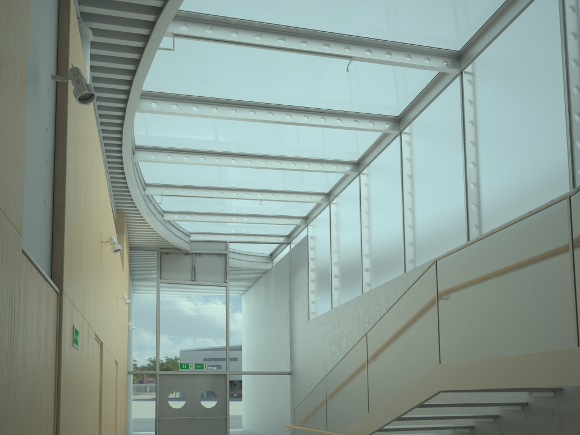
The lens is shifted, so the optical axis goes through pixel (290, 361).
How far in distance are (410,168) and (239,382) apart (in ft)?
26.3

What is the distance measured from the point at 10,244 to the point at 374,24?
6.04 m

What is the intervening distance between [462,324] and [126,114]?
5517 millimetres

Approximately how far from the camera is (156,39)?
5301mm

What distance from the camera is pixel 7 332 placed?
1.84 metres

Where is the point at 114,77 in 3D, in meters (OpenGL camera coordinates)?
(-2.18, 3.52, -5.96)

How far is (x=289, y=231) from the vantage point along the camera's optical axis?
14.6 metres

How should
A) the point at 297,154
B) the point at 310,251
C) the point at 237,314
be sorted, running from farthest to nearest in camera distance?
the point at 237,314
the point at 310,251
the point at 297,154

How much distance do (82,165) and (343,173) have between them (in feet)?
23.4

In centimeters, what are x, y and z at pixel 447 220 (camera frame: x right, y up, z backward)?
(232, 208, -708)

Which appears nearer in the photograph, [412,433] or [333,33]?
[333,33]

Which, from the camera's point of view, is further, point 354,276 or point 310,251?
point 310,251

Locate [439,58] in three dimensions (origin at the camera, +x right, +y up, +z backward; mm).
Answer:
(2083, 4227, -6715)

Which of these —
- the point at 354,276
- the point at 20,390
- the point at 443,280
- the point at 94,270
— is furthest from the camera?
the point at 354,276

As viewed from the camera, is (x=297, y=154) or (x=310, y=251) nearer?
(x=297, y=154)

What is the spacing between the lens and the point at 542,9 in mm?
5410

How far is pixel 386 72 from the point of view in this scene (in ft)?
23.2

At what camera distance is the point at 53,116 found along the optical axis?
306 centimetres

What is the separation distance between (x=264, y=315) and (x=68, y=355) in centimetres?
1139

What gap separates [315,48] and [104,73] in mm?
2661

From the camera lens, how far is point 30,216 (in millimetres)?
2504

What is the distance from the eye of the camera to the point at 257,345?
1442cm

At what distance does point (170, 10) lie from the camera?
4.89 m
